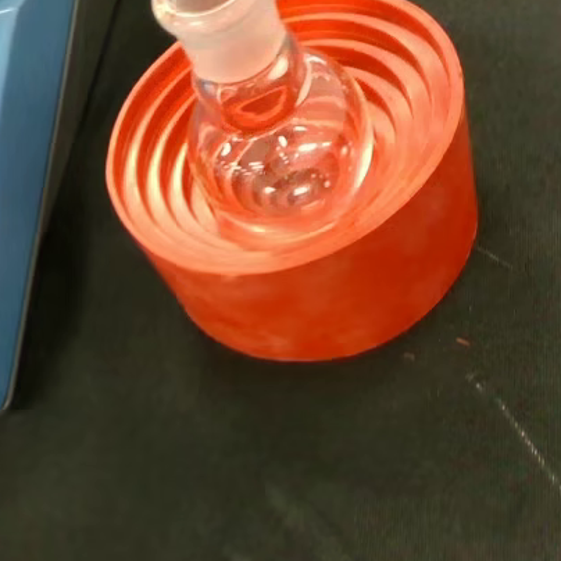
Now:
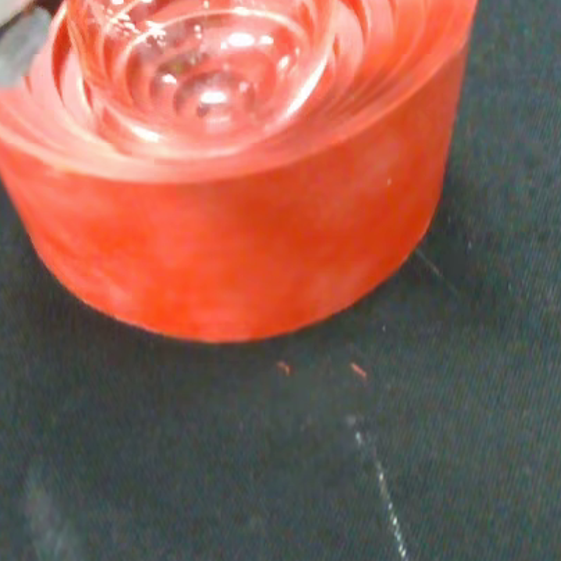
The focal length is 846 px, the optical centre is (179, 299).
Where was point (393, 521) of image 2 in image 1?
[522, 434]
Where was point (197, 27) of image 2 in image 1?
[278, 152]
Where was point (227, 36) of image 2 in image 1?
[297, 148]
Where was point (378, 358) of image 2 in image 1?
[473, 329]
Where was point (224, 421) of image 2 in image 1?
[382, 404]
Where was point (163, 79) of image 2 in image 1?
[265, 191]
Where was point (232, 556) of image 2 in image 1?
[421, 489]
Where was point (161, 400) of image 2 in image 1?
[333, 404]
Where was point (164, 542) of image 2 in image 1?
[371, 495]
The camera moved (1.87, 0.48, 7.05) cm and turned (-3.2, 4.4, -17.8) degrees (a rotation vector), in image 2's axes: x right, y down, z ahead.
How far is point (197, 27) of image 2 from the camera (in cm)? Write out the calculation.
Match in image 1: (278, 152)
Lens distortion: small
Corrected for the turn = (278, 152) rotated by (3.2, -4.4, 17.8) degrees = (262, 132)
Disparity in y = 132 - 27 = 105 px
Pixels from centre = 132 - 299 = -167 px
Depth = (focal length × move down - pixels from centre × move ahead) / disparity = (846 × 0.48 - (-167) × 7.05) / 105 = (406.08 - (-1177.35)) / 105 = 1583.43 / 105 = 15.1 cm
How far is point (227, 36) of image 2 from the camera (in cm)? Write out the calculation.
Match in image 1: (297, 148)
Lens distortion: small
Corrected for the turn = (297, 148) rotated by (3.2, -4.4, 17.8) degrees = (281, 135)
Disparity in y = 135 - 36 = 99 px
Pixels from centre = 135 - 299 = -164 px
Depth = (focal length × move down - pixels from centre × move ahead) / disparity = (846 × 0.48 - (-164) × 7.05) / 99 = (406.08 - (-1156.2)) / 99 = 1562.28 / 99 = 15.8 cm
